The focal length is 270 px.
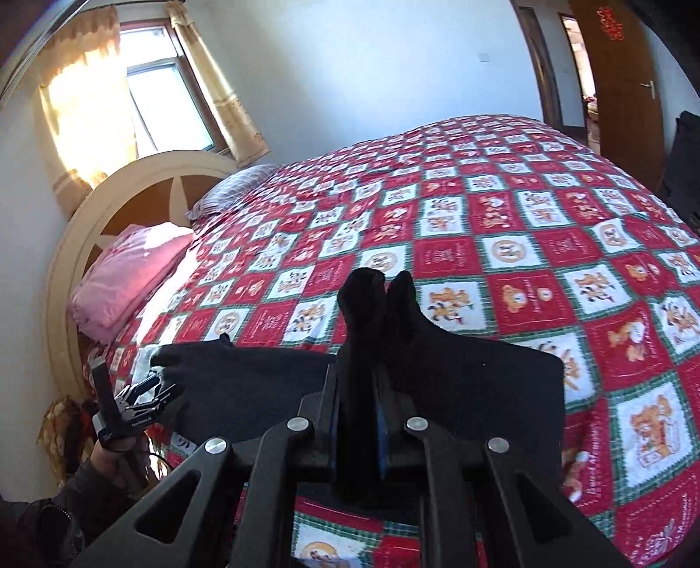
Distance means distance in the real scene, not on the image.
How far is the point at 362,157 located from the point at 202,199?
97.1 cm

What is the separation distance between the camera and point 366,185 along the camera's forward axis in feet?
2.272

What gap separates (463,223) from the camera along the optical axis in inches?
16.27

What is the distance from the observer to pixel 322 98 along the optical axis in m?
1.832

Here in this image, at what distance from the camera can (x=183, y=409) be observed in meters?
0.316

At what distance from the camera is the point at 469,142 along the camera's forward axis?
764mm

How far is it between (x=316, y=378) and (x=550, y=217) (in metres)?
0.441

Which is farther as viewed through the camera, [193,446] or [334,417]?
[193,446]

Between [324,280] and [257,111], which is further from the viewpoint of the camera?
[257,111]

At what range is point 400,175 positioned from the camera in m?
0.673

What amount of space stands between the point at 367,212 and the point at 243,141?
169.6 cm

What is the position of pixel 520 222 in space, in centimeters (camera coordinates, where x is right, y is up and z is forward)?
(27.9, 13.1, 37.0)

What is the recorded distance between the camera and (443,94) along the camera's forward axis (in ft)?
5.321

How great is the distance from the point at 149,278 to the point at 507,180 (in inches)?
44.19

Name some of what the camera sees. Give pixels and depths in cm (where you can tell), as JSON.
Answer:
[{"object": "pants", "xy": [271, 385], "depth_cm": 29.2}, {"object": "headboard", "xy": [131, 192]}]

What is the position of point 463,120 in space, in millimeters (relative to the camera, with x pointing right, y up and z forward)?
(586, 952, 1093)

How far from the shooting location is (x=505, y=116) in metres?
0.967

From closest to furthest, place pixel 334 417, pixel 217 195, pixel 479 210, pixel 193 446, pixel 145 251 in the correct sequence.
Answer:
1. pixel 334 417
2. pixel 193 446
3. pixel 479 210
4. pixel 145 251
5. pixel 217 195
